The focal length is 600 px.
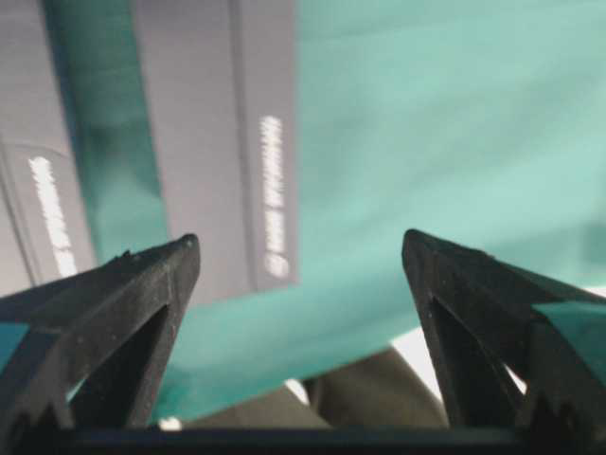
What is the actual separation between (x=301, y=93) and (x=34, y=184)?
15.5cm

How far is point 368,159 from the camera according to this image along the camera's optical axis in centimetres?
35.5

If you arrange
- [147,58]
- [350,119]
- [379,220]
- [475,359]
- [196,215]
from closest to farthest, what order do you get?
[475,359]
[147,58]
[196,215]
[350,119]
[379,220]

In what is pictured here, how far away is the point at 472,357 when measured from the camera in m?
0.13

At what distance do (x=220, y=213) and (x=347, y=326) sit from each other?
214mm

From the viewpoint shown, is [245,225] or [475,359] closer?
[475,359]

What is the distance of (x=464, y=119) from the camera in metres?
0.36

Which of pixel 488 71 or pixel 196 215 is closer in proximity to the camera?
pixel 196 215

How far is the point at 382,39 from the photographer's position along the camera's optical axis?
31.4cm

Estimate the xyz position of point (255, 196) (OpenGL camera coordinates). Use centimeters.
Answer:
(-1.5, 1.1, -23.9)

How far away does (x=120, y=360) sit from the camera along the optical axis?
5.28 inches

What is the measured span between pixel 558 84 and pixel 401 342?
0.21m

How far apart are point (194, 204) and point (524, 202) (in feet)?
0.89

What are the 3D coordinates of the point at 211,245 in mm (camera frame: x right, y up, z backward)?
(-33, -9, -246)

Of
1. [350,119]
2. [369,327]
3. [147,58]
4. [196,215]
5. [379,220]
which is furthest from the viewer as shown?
[369,327]

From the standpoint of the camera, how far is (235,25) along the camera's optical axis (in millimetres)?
201

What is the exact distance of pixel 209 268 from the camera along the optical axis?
0.826 ft

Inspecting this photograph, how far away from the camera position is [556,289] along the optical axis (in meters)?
0.11

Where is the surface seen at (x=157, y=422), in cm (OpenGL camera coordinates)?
(-8.6, -12.7, -38.3)

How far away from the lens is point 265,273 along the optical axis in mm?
263

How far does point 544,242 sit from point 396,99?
7.44 inches

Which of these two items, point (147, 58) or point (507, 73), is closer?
point (147, 58)
